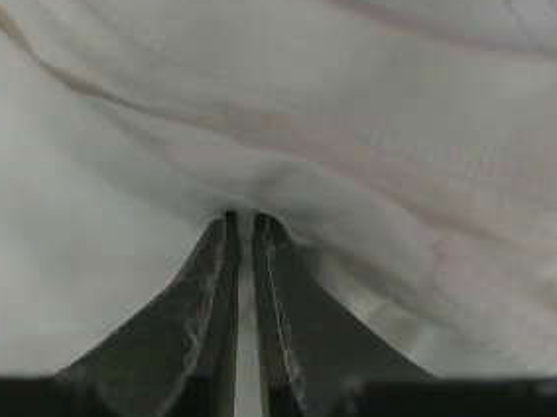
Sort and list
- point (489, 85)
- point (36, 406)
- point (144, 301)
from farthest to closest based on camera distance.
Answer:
1. point (144, 301)
2. point (489, 85)
3. point (36, 406)

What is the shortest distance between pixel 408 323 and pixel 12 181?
86mm

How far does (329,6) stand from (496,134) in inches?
1.45

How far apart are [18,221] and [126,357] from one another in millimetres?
89

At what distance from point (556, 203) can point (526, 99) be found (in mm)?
19

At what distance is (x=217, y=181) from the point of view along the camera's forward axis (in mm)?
148

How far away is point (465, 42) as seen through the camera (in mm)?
131

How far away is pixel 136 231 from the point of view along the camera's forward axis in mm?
160

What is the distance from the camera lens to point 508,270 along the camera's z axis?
14.1 centimetres

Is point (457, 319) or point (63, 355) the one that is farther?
point (63, 355)

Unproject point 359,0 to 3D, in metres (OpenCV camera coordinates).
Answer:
(0.014, -0.037, 0.133)

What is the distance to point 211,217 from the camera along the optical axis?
0.15 meters

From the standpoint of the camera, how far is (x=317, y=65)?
0.14 metres

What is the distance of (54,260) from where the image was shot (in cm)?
16.7

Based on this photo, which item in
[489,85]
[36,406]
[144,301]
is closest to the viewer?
[36,406]

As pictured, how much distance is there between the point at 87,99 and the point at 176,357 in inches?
3.03

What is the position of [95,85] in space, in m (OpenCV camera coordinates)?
(-0.035, -0.024, 0.146)

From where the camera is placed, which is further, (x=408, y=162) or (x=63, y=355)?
(x=63, y=355)

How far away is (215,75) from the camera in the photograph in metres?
0.14

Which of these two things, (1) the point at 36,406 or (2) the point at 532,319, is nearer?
(1) the point at 36,406

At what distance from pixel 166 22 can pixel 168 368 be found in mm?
76

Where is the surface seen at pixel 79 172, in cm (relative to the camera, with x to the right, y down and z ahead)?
(-4.1, -0.8, 15.6)

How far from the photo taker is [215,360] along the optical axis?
87mm
